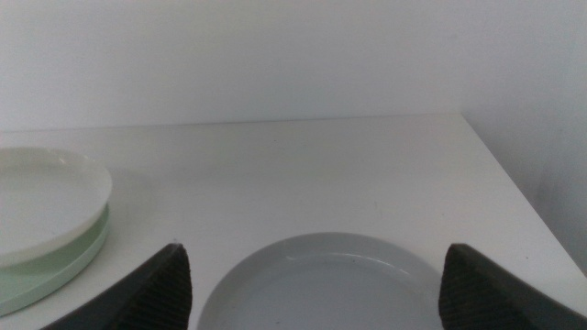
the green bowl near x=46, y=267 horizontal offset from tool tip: 9 in left.
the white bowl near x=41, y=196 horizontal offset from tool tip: 11 in left.
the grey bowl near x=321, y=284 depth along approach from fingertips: 7 in.
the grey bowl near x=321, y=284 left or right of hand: Right.
